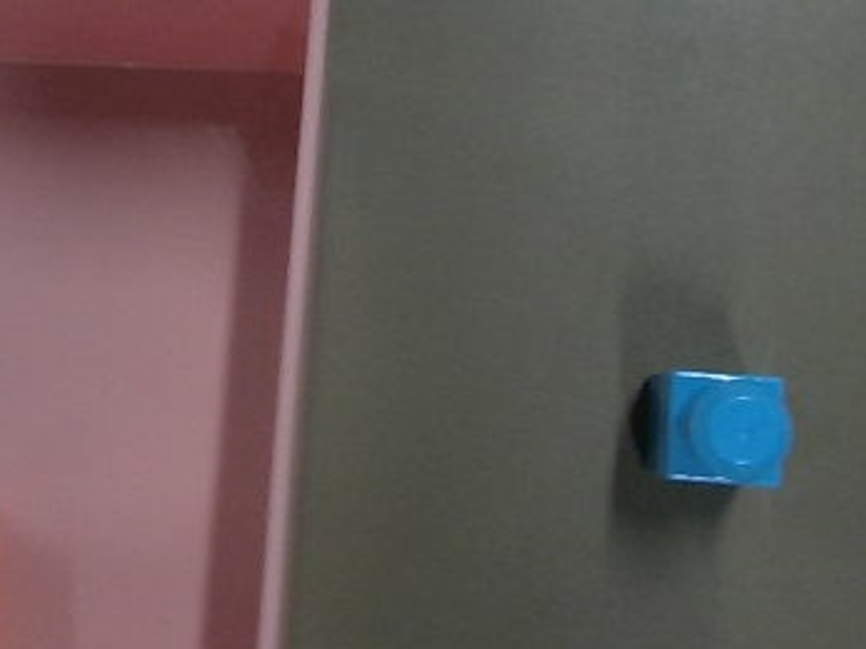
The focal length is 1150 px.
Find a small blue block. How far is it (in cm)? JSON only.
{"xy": [717, 428], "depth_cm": 31.1}
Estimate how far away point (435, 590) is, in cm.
36.3
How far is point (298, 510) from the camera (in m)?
0.370
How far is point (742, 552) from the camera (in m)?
0.358
